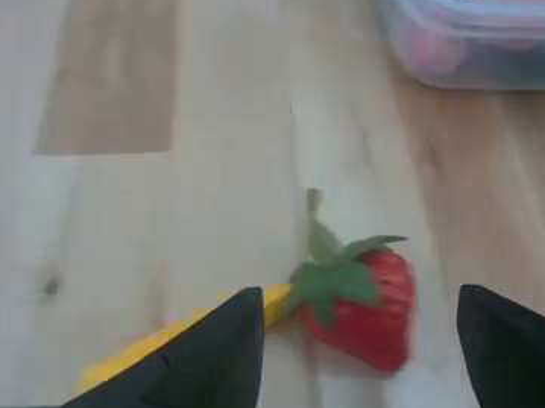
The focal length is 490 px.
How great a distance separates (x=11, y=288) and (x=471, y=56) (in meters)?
0.17

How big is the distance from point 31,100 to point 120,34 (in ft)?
0.15

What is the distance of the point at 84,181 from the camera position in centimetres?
17.2

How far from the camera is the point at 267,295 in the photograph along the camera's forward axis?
0.14 metres

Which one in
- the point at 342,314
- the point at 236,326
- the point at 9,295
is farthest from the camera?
the point at 9,295

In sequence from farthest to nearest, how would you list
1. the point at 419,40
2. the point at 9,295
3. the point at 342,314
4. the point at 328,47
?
the point at 328,47, the point at 419,40, the point at 9,295, the point at 342,314

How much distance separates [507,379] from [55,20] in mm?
214

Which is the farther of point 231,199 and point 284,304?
point 231,199

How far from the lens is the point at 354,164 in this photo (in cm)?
18.0

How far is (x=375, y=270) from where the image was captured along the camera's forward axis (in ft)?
0.41

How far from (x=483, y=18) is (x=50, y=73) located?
0.16 m

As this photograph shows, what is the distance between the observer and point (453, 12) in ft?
0.48

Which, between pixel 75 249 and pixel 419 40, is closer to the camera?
pixel 75 249

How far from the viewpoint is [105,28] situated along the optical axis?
8.35 inches

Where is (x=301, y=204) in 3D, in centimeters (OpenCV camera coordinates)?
(1.0, 0.0, 17.0)

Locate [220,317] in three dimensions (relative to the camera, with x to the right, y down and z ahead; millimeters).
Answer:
(-9, 20, 89)

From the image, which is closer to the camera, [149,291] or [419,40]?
[149,291]

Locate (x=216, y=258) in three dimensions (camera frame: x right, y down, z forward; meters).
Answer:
(-0.017, 0.017, 0.159)

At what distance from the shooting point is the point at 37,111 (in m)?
0.19

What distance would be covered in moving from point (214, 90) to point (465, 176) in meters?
0.10

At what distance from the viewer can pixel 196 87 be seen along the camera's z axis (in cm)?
19.7

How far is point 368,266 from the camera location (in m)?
0.12

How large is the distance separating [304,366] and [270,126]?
90 mm
